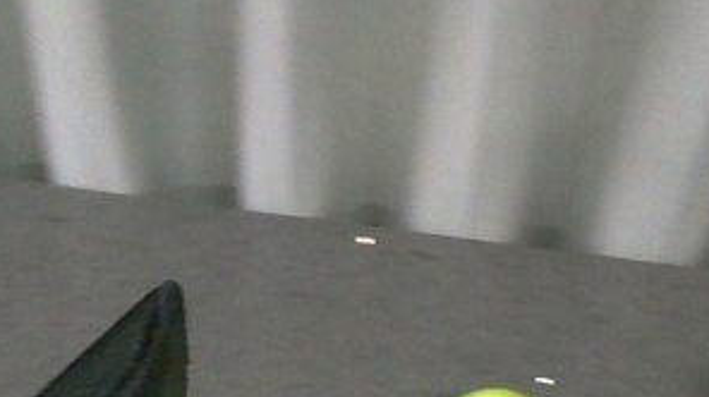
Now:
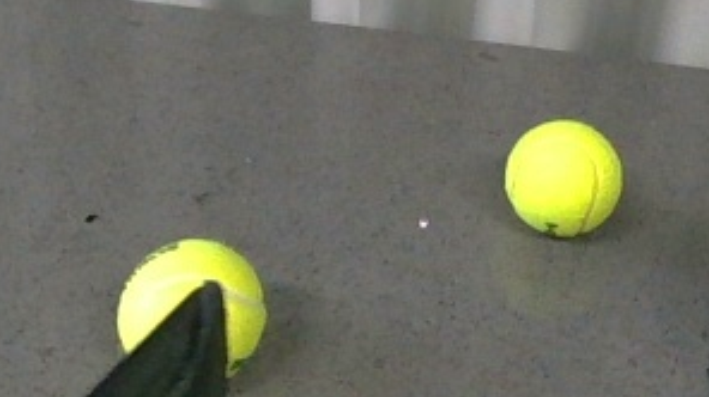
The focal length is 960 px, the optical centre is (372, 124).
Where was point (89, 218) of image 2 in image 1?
out of view
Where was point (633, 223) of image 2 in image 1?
out of view
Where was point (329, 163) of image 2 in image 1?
out of view
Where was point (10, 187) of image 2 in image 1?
out of view
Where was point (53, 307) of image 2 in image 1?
out of view
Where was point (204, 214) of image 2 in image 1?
out of view
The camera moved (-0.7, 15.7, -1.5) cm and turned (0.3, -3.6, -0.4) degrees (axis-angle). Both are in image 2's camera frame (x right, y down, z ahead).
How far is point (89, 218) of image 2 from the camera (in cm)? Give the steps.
Same point in image 1: out of view, so can't triangulate
Depth by eye ≈ 55.6 cm
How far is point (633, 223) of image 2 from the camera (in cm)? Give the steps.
Same point in image 1: out of view, so can't triangulate
Depth by eye ≈ 57.3 cm
